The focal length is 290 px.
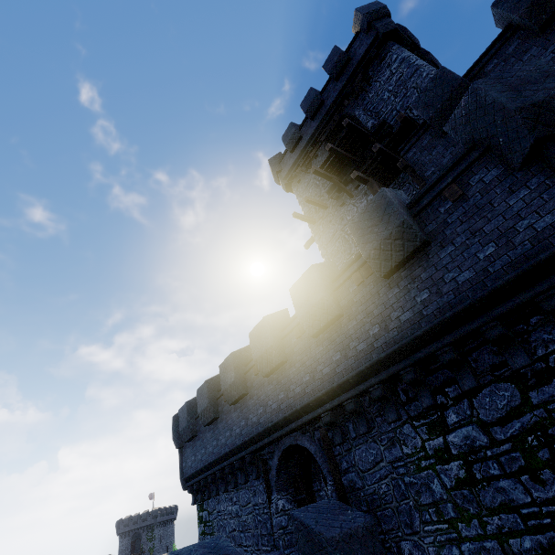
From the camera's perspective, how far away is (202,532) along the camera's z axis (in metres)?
14.4

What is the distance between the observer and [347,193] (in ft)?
52.0

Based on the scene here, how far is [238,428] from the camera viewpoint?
1216 centimetres

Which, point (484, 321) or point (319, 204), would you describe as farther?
point (319, 204)

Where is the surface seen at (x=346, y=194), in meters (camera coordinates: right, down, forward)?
(3.86, -4.67, 16.34)

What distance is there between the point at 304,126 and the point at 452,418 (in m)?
19.5

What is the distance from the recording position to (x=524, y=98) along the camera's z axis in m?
5.02

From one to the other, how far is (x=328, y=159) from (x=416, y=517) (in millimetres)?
14455

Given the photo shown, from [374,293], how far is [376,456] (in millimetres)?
4045

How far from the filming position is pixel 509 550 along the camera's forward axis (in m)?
4.97

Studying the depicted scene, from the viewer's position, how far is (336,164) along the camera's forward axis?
15623 mm

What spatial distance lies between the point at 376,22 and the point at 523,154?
15.8 m

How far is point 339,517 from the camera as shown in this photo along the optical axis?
6.48m

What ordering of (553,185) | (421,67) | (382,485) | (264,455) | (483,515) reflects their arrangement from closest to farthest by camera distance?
(553,185)
(483,515)
(382,485)
(264,455)
(421,67)

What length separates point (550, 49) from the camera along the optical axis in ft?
24.6

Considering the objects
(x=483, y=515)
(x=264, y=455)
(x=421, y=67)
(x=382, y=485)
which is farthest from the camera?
(x=421, y=67)

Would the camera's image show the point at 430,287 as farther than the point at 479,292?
Yes

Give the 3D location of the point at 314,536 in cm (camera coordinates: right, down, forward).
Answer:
(76, 535, 608)

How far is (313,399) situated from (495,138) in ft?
25.1

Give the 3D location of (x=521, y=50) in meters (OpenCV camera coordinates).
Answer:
(6.78, -6.30, 8.07)

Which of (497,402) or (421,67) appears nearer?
(497,402)

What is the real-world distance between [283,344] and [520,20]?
11.6 metres

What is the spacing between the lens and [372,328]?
741cm
